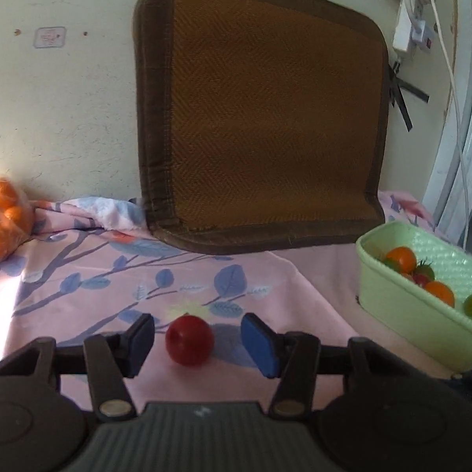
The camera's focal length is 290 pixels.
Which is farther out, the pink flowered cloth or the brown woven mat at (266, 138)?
the brown woven mat
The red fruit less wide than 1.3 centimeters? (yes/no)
no
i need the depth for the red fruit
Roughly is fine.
15 centimeters
